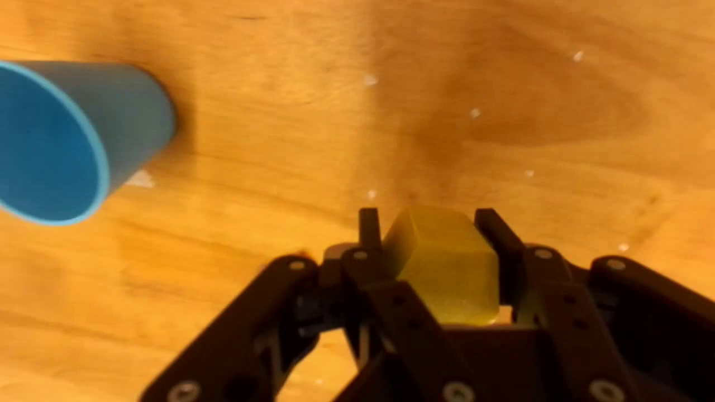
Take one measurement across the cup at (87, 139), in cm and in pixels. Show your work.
Real size ≈ 7.7 cm
Edge pixels: (87, 63), (87, 216)
Size in pixels = 216 - 63 = 153 px
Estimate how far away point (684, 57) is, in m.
0.218
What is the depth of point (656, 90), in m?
0.226
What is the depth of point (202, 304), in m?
0.326
